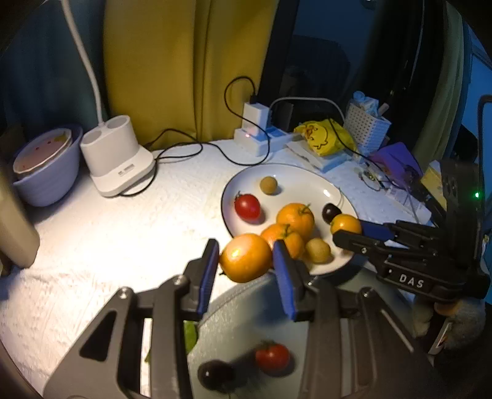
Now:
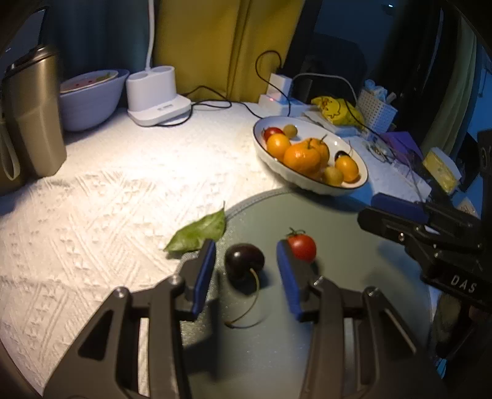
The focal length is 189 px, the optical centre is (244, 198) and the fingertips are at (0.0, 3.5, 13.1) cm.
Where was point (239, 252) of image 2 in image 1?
[209, 374]
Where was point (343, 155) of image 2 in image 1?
[333, 210]
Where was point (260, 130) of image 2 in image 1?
[230, 199]
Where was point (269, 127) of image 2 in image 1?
[241, 194]
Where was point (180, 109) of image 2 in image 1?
[141, 171]
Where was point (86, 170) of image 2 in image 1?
[59, 264]
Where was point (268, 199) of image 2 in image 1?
[242, 294]
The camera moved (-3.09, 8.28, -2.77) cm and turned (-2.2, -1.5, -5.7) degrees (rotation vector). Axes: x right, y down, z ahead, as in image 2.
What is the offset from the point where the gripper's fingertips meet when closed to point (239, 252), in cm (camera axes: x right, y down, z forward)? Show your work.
In image 1: (209, 374)
Lens distortion: too large to triangulate
Depth ≈ 12.1 cm
Right of the camera = (x − centre x) × depth / focal length = (239 − 244) × 12.1 / 189 = -0.3 cm
Down from the camera = (y − centre y) × depth / focal length = (252 − 198) × 12.1 / 189 = 3.5 cm
Offset = (right, down, depth) − fingertips = (-0.3, 3.5, 12.1) − (0.0, 3.5, 13.1) = (-0.3, 0.0, -1.0) cm
Between the fingers? yes
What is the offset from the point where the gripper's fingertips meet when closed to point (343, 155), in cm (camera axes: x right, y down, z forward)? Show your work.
In image 1: (333, 210)
Lens distortion: too large to triangulate
Depth ≈ 25.0 cm
Right of the camera ≈ 14.8 cm
Down from the camera ≈ -6.5 cm
Offset = (right, down, depth) − fingertips = (14.8, -6.5, 25.0) − (0.0, 3.5, 13.1) = (14.8, -10.0, 11.9) cm
Between the fingers? no
